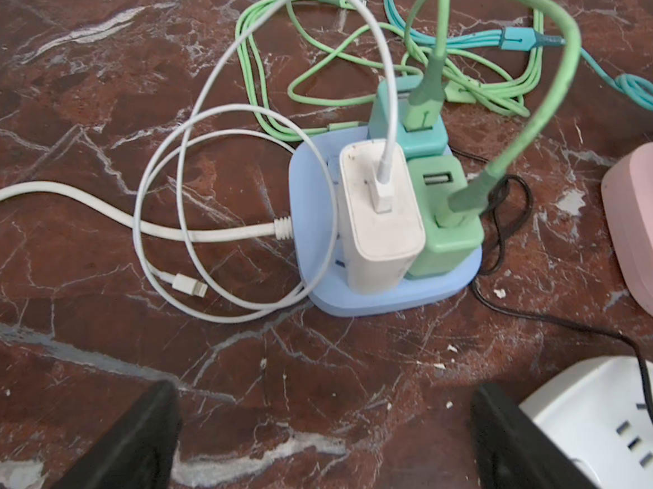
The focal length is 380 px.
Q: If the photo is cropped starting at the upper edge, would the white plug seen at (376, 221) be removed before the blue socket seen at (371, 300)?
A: yes
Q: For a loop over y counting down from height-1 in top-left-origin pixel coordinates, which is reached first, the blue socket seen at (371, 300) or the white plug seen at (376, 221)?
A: the blue socket
